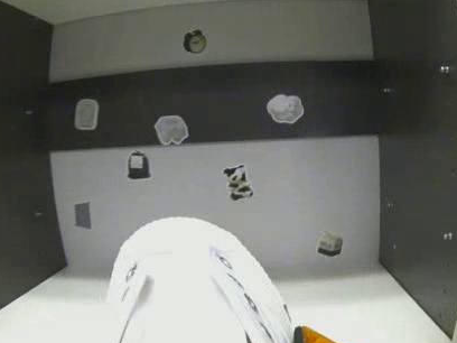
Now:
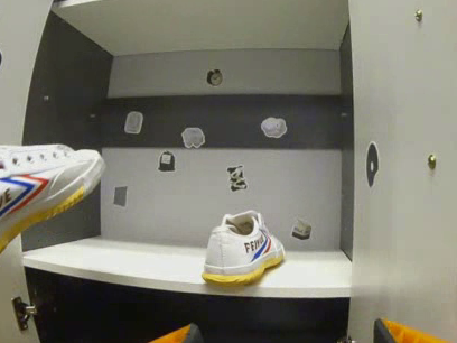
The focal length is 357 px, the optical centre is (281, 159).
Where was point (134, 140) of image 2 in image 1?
[91, 139]
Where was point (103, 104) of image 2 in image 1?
[43, 93]
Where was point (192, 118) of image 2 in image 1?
[167, 103]
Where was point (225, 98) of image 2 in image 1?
[213, 71]
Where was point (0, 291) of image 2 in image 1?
out of view
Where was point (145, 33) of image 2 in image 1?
out of view
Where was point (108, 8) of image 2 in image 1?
out of view
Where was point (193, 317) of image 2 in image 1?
out of view
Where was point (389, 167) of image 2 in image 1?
out of view
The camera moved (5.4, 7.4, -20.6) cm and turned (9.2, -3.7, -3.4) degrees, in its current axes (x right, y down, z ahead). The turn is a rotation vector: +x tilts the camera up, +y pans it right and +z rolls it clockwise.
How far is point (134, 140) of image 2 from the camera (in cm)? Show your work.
Same point in image 1: (91, 139)
Lens distortion: too large to triangulate
Depth by eye ≈ 71.5 cm
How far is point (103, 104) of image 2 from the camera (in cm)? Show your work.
Same point in image 1: (43, 93)
Lens distortion: too large to triangulate
Depth by eye ≈ 70.2 cm
